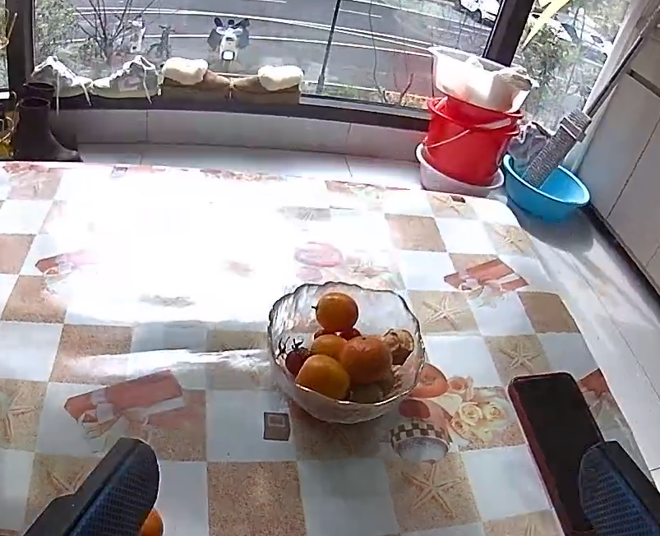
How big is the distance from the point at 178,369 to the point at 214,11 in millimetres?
1663

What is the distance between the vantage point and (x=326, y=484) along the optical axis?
0.341 m

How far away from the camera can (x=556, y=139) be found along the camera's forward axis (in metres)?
1.772

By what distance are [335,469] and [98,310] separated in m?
0.251

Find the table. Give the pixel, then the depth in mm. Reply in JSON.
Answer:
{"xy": [279, 500], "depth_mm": 326}

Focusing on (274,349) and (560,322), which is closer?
(274,349)

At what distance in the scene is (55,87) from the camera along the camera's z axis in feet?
4.869

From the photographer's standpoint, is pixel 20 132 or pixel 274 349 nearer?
pixel 274 349

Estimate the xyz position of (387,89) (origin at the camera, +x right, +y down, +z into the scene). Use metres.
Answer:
(0.222, -0.720, 1.941)

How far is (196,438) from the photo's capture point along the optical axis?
35.0cm

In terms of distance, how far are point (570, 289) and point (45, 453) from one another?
5.189 feet

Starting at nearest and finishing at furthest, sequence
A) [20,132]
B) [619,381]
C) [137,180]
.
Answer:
[137,180] < [619,381] < [20,132]

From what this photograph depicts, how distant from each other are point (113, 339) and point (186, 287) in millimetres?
91

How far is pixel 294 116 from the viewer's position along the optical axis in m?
1.787

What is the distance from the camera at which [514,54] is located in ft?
5.847

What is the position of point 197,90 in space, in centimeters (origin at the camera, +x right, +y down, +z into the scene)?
(-45.8, -60.8, 162.8)

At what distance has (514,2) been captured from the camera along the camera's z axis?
5.208ft

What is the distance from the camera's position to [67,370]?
1.209 feet
